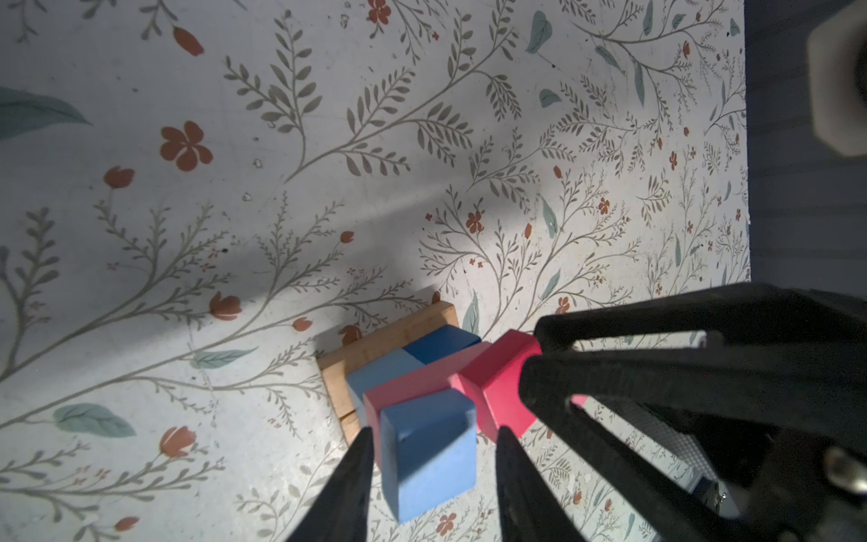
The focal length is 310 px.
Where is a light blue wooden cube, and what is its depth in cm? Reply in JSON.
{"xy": [429, 426], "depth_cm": 9.6}
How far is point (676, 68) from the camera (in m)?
0.304
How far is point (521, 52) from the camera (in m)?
0.201
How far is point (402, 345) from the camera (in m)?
0.155
